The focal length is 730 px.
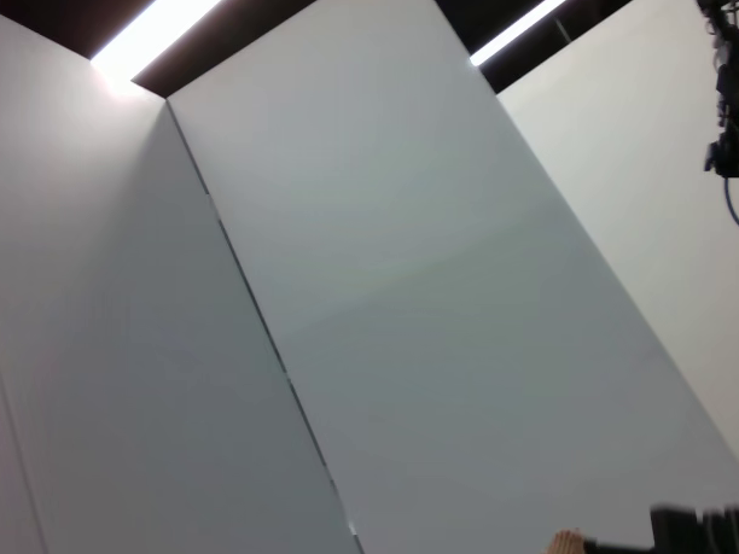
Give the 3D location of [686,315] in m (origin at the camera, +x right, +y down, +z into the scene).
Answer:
(0.905, 0.111, 2.133)

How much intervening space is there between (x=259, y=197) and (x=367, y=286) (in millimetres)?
234

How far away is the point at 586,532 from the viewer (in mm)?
910

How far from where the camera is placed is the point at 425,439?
99.8 cm

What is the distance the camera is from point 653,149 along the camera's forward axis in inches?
89.06

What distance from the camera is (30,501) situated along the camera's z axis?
0.58 m

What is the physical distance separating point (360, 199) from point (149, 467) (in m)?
0.51

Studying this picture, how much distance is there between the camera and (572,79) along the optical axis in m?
2.42

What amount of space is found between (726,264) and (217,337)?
5.471ft

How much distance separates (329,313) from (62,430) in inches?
18.89

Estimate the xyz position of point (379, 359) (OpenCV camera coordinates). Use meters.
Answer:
(0.015, 0.117, 1.039)

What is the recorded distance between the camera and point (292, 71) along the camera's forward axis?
1.16 meters

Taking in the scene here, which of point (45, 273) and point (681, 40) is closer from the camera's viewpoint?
point (45, 273)

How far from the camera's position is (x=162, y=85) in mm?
3315

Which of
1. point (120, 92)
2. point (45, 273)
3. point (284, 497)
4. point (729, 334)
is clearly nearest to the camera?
point (45, 273)

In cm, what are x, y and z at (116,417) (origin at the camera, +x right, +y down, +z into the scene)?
(-25.2, 14.0, 73.5)

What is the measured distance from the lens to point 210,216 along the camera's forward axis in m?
1.15

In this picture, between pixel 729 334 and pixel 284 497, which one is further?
pixel 729 334

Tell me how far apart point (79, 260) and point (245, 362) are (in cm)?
28.5

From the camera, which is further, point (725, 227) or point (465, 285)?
point (725, 227)

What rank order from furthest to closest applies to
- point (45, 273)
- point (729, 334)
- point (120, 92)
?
point (729, 334) → point (120, 92) → point (45, 273)

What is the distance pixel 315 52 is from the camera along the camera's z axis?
115.2 cm

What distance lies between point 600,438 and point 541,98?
1740 millimetres
